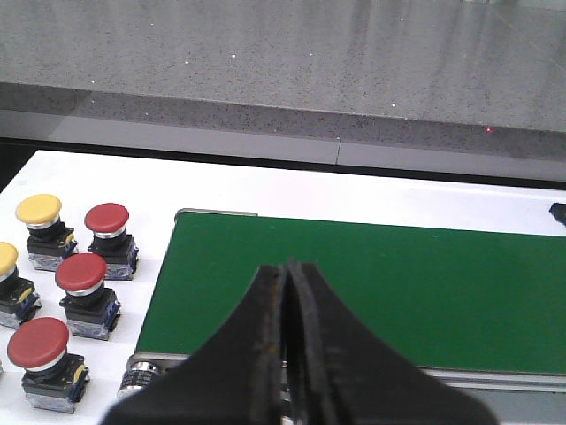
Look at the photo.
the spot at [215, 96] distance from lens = 556mm
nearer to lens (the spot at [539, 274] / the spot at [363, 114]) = the spot at [539, 274]
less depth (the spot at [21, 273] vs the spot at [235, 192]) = the spot at [21, 273]
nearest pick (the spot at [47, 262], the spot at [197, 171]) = the spot at [47, 262]
